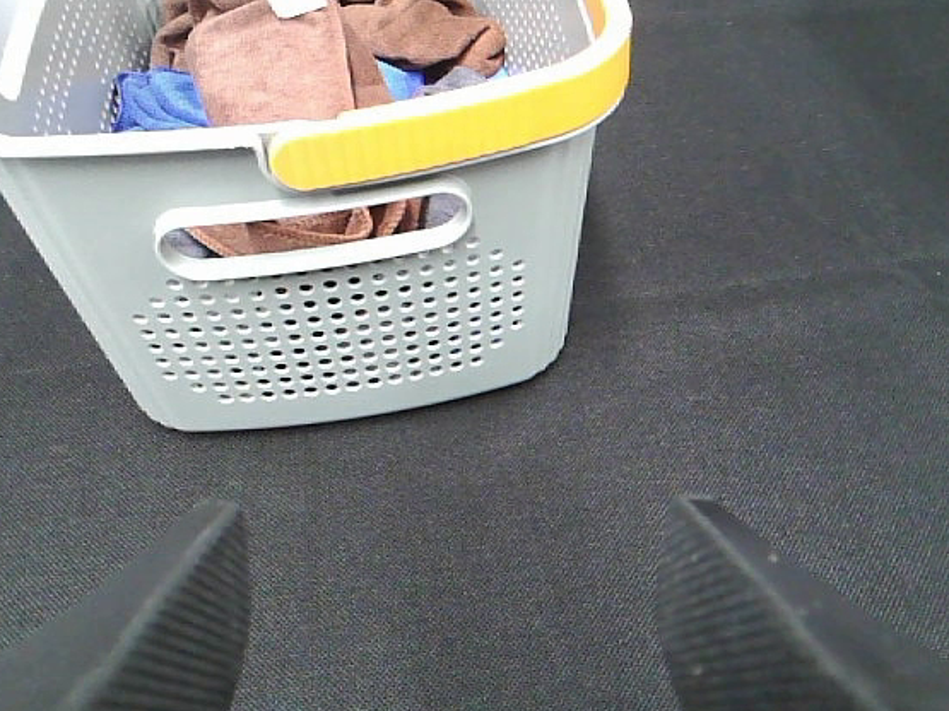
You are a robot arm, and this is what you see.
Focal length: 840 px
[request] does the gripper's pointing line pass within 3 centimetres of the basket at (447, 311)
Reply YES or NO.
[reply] NO
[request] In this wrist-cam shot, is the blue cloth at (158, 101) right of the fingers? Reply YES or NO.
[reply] NO
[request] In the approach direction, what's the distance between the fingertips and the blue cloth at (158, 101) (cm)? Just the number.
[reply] 40.8
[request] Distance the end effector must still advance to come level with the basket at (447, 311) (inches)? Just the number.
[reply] 10.1
